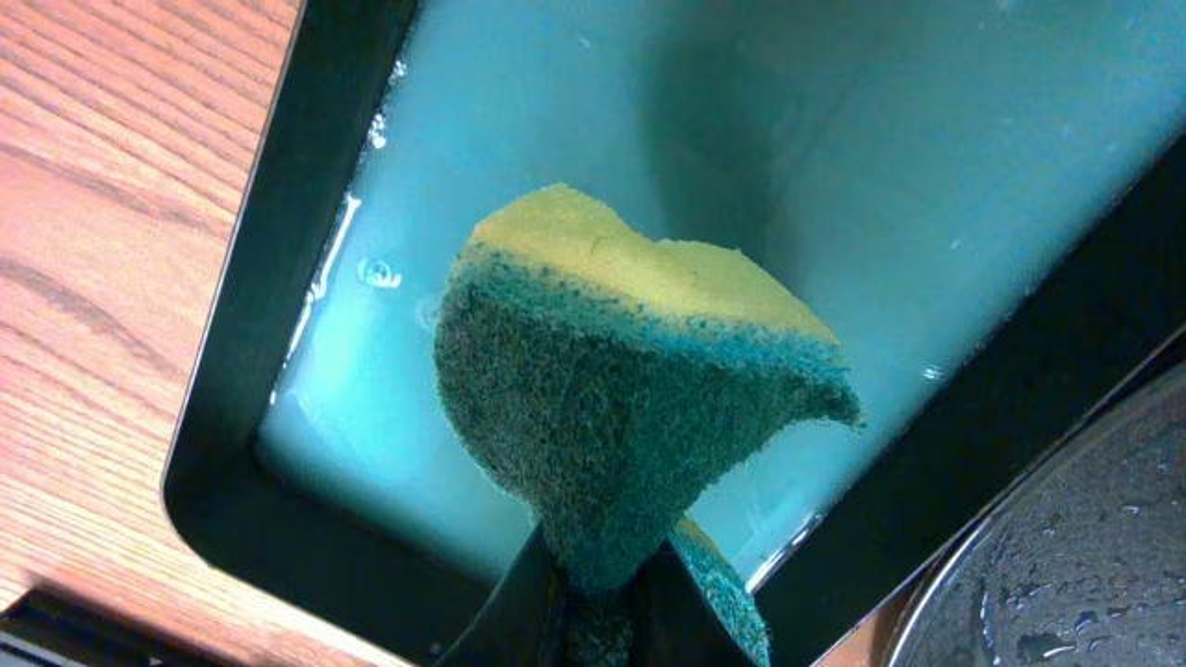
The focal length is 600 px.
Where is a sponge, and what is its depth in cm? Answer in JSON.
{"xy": [630, 388], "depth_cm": 6.9}
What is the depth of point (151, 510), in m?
0.237
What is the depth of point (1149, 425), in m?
0.168
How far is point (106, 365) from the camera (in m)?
0.212
